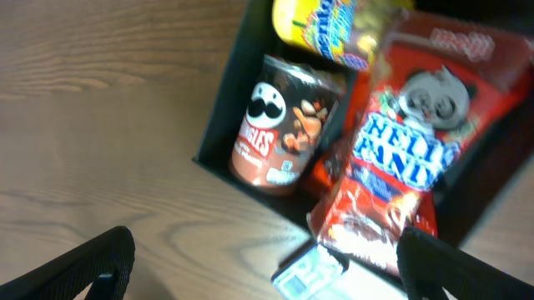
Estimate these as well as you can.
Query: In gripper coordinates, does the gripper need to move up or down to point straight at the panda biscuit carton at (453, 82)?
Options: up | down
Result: up
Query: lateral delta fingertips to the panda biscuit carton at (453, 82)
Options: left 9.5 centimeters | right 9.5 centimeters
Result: right 9.5 centimeters
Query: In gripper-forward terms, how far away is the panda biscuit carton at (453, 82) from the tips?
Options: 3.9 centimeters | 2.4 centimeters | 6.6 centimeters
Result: 6.6 centimeters
